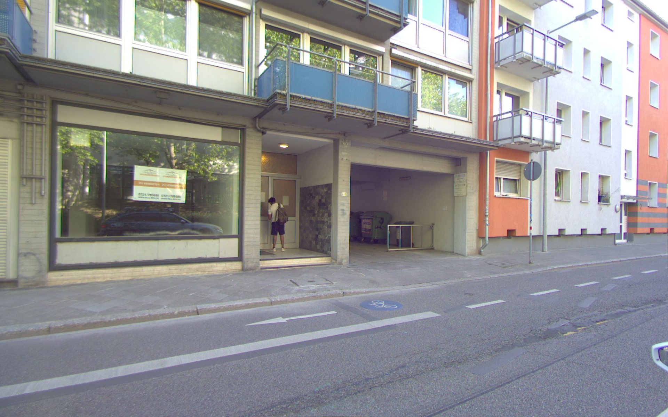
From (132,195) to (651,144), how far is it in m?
26.3

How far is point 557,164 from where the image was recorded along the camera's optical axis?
48.7ft

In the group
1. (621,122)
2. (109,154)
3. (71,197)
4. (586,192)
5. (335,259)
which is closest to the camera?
(335,259)

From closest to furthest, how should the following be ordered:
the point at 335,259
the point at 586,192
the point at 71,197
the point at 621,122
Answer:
the point at 335,259 < the point at 71,197 < the point at 586,192 < the point at 621,122

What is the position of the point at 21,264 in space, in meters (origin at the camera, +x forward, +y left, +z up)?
(6.17, 5.67, -0.93)

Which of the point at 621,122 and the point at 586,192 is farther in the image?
the point at 621,122

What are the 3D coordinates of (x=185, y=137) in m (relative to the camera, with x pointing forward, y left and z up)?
(7.63, 3.36, 1.57)

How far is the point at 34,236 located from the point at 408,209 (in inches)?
479

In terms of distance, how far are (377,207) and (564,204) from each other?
8238 mm

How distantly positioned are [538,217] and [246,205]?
39.6 feet

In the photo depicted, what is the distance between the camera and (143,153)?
40.2ft

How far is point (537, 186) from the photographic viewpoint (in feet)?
46.0

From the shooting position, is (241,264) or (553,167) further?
(553,167)

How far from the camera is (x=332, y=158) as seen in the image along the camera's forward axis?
9691mm

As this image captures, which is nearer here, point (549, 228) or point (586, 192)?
point (549, 228)

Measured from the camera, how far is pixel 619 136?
58.9 ft

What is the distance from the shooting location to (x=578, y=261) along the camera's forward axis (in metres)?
11.2

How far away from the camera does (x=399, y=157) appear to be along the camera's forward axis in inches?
444

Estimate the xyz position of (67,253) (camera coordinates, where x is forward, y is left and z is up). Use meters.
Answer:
(6.57, 5.17, -0.78)

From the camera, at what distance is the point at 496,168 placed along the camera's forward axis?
43.3ft

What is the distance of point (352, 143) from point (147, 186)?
564cm

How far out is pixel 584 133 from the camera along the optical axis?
52.7 ft

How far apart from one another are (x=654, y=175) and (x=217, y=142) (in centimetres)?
2474
